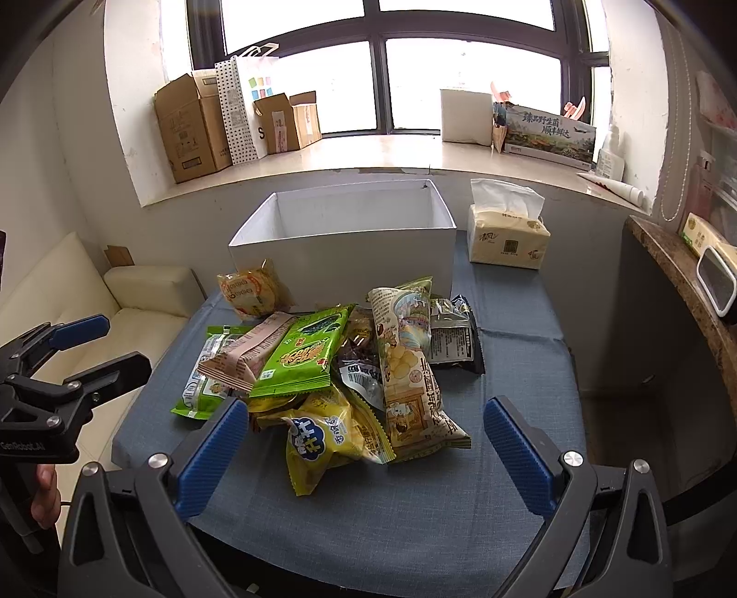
What's the straight distance from the top green packet at column 304, row 354 over to pixel column 215, row 220? -> 62.8 cm
how about the top green packet at column 304, row 354, is it farther than 30 cm from the camera -> Nope
how far away is pixel column 513, row 126 from the camera in this shot -> 57.1 cm
